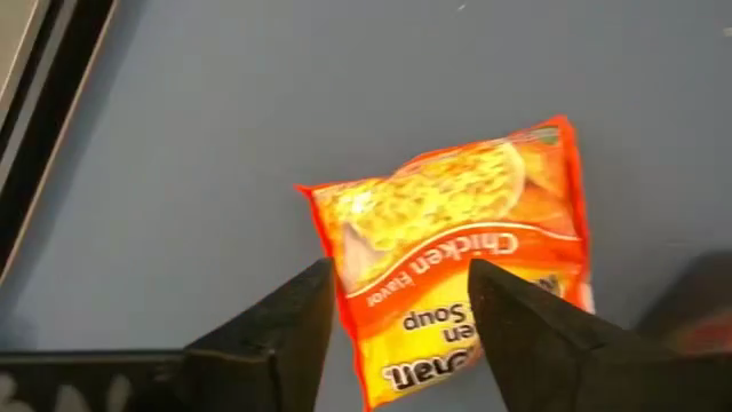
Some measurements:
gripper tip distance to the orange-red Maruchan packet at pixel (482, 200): 8.1 centimetres
